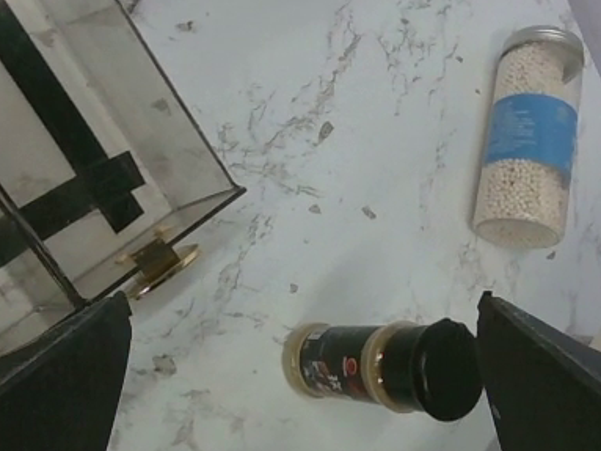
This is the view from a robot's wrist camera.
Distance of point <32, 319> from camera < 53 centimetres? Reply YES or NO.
YES
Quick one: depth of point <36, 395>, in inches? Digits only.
3.9
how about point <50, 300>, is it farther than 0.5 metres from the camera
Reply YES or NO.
NO
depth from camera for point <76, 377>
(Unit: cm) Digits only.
11.7
